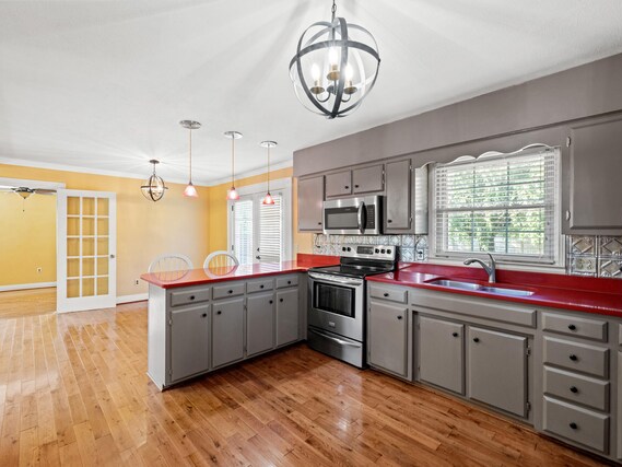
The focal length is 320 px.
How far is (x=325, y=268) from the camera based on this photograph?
12.2ft

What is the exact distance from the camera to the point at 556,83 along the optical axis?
93.4 inches

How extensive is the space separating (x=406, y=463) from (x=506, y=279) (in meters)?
1.76

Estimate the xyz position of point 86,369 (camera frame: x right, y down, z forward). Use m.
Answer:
(-2.22, 1.34, 3.03)

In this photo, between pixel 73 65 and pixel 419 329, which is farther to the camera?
pixel 419 329

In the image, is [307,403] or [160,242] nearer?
[307,403]

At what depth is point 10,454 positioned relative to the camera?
187cm

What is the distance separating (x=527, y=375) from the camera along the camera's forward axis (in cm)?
225

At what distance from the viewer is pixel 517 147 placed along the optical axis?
2576mm

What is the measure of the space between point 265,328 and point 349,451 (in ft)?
5.20

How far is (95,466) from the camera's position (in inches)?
70.5

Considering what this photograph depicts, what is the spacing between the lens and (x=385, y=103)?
2.89 m

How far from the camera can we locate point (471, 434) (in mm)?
2194

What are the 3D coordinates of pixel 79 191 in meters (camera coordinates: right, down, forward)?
(-3.87, -0.69, 5.09)

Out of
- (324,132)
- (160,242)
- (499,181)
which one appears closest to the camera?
(499,181)

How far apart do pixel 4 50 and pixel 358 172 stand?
10.1 ft

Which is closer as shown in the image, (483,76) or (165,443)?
(165,443)

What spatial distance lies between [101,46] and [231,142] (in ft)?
6.82

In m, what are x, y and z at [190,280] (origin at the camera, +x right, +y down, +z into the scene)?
(-1.07, 0.42, 2.77)

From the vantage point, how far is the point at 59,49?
1929mm

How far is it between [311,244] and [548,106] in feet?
9.78

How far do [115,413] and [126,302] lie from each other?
12.9ft

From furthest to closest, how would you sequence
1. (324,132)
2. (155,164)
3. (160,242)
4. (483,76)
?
(160,242)
(155,164)
(324,132)
(483,76)
